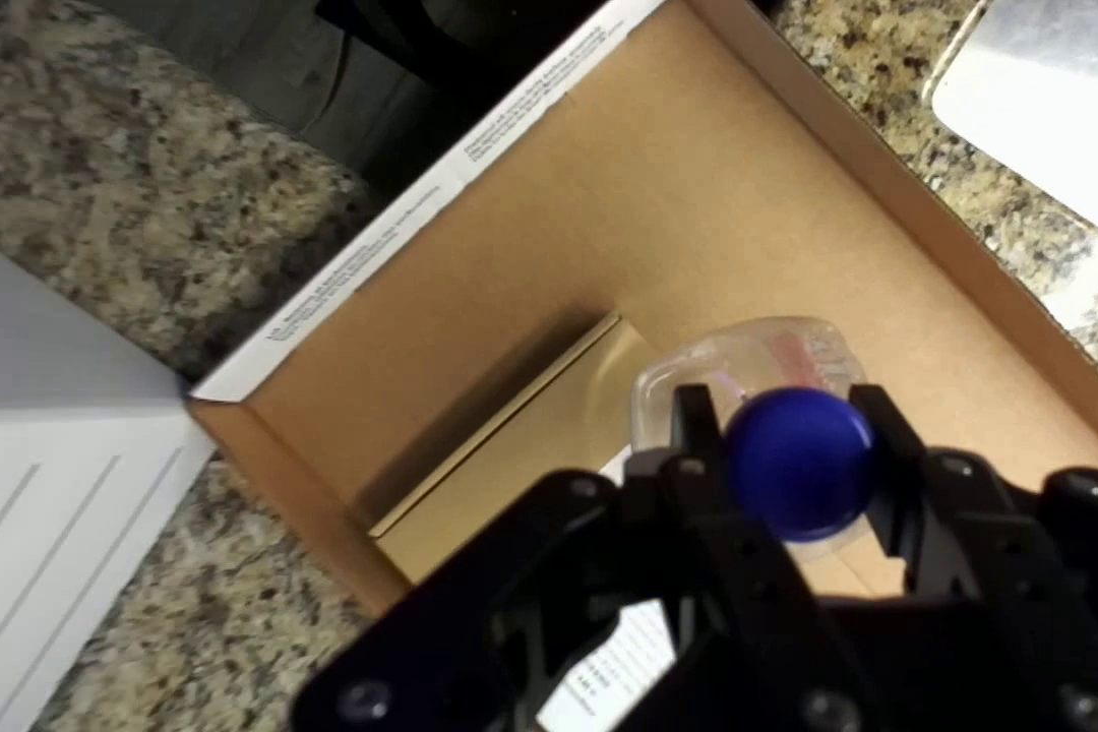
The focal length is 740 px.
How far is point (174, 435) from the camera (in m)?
0.342
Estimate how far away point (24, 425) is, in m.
0.253
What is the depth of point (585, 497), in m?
0.116
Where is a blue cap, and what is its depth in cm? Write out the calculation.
Pixel: (797, 440)
Opposite edges: (799, 387), (799, 541)
Apparent size = 541 - 387 = 154 px
Real size: about 3.0 cm
Depth = focal length * real size / apparent size = 740 * 3.0 / 154 = 14.4 cm
